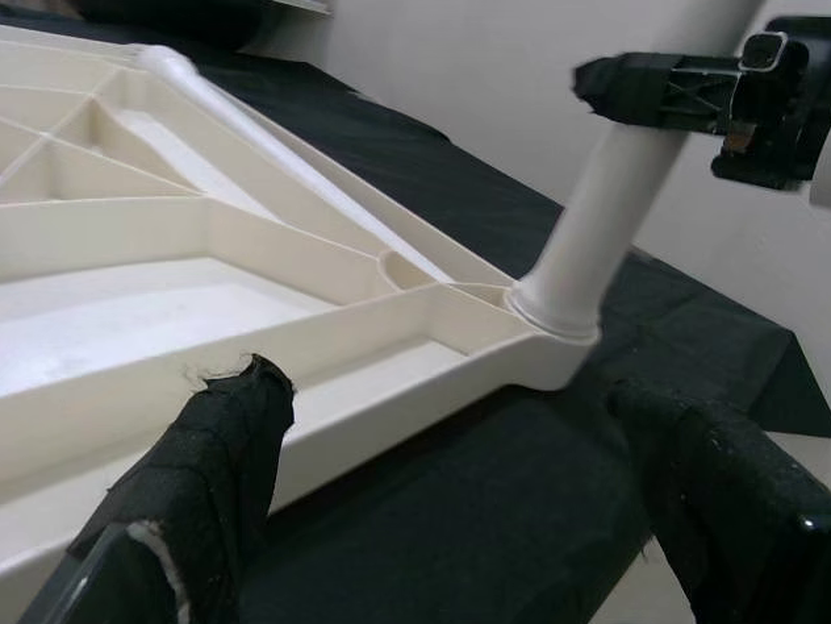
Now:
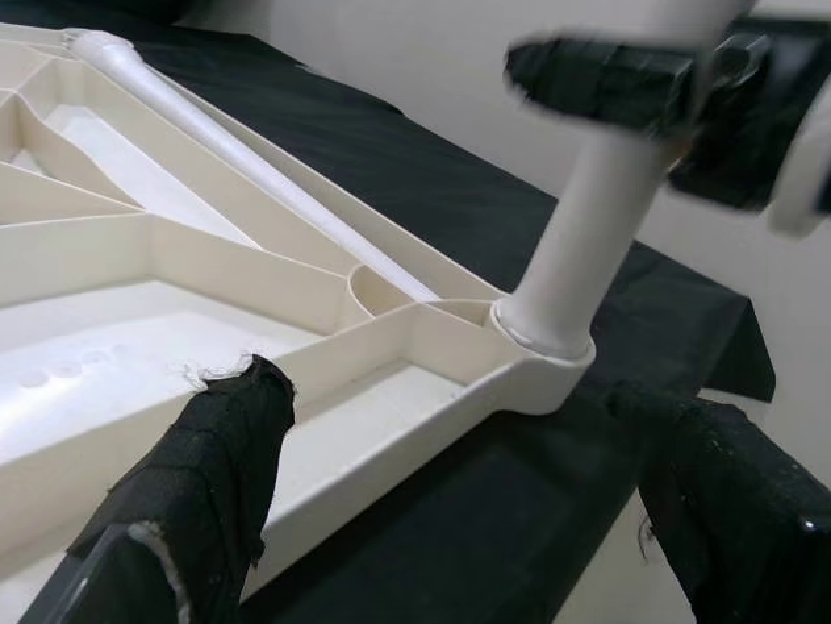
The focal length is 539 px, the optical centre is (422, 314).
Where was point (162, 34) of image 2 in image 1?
[224, 57]
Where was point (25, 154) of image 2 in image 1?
[98, 148]
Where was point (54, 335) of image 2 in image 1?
[115, 293]
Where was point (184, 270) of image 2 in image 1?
[235, 248]
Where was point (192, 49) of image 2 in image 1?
[255, 74]
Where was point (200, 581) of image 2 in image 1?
on the gripper
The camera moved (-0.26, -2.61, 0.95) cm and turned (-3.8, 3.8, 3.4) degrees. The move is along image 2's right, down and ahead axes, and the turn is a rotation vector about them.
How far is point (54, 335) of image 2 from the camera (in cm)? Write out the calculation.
In image 1: (115, 293)
Lens distortion: small
Without the rotation = (115, 293) rotated by (3.8, -3.8, -3.4) degrees = (63, 276)
Shift in y = 276 - 335 = -59 px
Pixels from centre = 276 - 314 = -38 px
Depth = (focal length * move down - pixels from centre * move ahead) / shift = (539 * (-2.61) - (-38) * 0.95) / (-59) = (-1406.79 - (-36.1)) / (-59) = -1370.69 / (-59) = 23.2 cm
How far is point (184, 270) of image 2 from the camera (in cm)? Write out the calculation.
In image 1: (235, 248)
Lens distortion: small
Without the rotation = (235, 248) rotated by (3.8, -3.8, -3.4) degrees = (187, 222)
Shift in y = 222 - 270 = -48 px
Pixels from centre = 222 - 314 = -92 px
Depth = (focal length * move down - pixels from centre * move ahead) / shift = (539 * (-2.61) - (-92) * 0.95) / (-48) = (-1406.79 - (-87.4)) / (-48) = -1319.39 / (-48) = 27.5 cm
